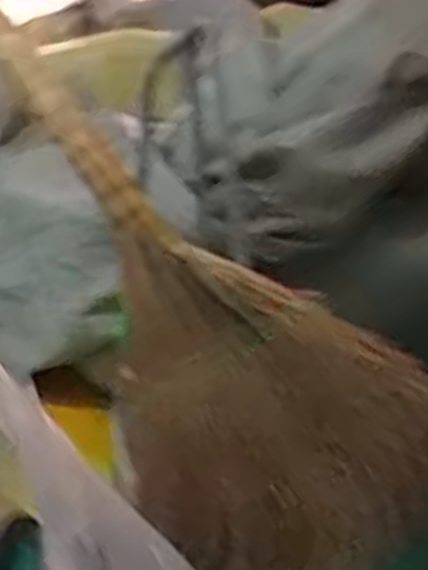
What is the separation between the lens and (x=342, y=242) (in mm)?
1632

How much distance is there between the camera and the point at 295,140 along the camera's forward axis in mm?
1380

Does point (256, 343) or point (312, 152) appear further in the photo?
point (312, 152)

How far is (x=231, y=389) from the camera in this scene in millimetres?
1045

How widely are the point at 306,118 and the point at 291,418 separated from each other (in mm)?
481

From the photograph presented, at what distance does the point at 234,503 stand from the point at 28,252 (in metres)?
0.588

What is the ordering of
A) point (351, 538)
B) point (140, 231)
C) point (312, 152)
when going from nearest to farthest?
1. point (351, 538)
2. point (140, 231)
3. point (312, 152)

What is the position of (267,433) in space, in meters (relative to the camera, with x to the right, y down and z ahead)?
(0.052, 0.146, 1.024)

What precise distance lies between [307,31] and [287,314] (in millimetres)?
518

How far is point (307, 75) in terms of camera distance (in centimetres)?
137.6

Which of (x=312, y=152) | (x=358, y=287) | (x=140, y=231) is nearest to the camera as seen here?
(x=140, y=231)

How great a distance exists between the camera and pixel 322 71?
1348mm

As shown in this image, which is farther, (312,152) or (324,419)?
(312,152)

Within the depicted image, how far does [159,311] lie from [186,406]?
0.104 m

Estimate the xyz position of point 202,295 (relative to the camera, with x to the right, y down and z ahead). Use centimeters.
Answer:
(-1.3, 1.1, 108.3)

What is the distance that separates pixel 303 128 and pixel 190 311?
15.18 inches

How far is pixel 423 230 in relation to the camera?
1.526 metres

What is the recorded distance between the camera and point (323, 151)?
1330 mm

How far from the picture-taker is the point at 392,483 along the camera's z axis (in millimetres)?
1009

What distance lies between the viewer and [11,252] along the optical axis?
60.24 inches

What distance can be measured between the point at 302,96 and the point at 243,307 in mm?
417

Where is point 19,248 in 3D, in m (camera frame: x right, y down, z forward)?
(-0.290, -0.054, 1.516)

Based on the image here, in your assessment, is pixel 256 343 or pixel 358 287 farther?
pixel 358 287
